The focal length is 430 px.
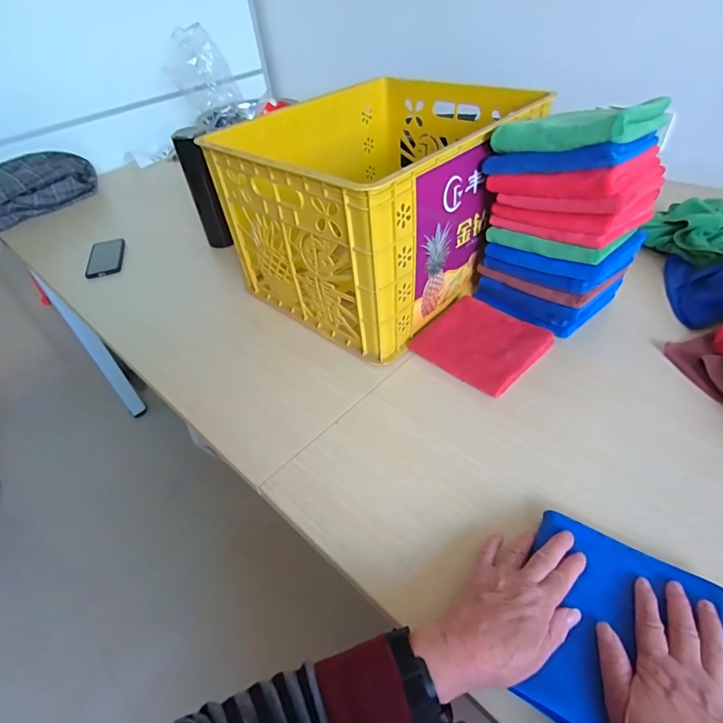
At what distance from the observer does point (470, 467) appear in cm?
53.4

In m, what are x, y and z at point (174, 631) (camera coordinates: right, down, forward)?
(-0.889, 1.284, 2.042)

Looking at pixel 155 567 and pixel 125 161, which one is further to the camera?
pixel 155 567

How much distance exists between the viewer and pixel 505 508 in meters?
0.482

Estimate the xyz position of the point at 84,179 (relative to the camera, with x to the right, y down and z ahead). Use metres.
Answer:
(-0.919, -0.606, 1.425)

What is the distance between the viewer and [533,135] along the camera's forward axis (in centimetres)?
55.7

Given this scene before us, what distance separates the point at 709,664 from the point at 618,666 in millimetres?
71

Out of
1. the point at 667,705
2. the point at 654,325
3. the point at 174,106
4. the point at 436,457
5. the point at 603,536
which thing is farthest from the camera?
the point at 174,106

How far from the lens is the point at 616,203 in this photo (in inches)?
20.74

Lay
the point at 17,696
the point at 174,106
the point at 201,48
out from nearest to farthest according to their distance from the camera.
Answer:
the point at 201,48, the point at 174,106, the point at 17,696

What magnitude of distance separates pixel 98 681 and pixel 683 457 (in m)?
2.431

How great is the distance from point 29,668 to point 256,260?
2.156m

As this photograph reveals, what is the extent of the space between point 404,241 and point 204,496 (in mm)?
1947

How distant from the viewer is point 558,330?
689 mm

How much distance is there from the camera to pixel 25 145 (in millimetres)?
1432

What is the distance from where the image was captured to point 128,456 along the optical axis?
6.496 ft

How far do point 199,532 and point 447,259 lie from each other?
2.000 metres

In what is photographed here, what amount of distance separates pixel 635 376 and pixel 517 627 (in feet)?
1.435

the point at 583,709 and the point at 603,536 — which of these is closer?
the point at 583,709

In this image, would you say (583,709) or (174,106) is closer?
(583,709)

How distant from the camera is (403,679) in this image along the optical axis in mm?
322

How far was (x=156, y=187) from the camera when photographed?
1718 millimetres

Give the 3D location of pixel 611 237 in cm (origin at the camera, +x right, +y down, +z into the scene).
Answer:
(33.8, -16.8, 57.9)
